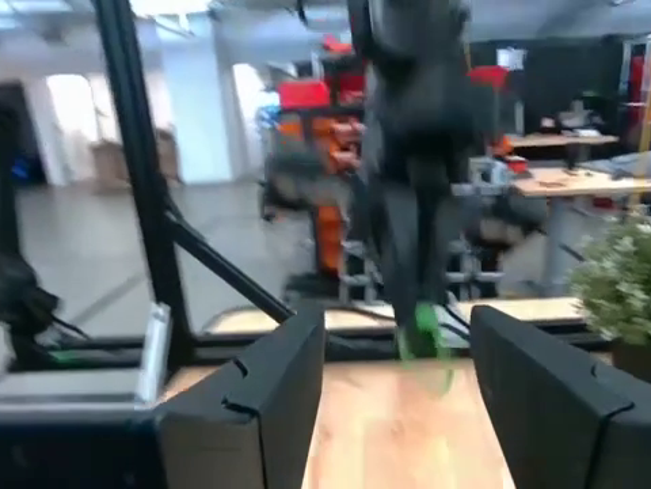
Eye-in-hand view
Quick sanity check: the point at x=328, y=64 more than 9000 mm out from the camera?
no
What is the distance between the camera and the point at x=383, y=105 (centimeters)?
Approximately 24.6 cm.
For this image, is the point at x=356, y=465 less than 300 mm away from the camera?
no
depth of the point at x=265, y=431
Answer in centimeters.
It's roughly 6.1 cm from the lens.
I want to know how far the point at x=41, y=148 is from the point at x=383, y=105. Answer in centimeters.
Approximately 600.8 cm.
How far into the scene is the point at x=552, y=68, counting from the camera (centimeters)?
Approximately 406.6 cm.
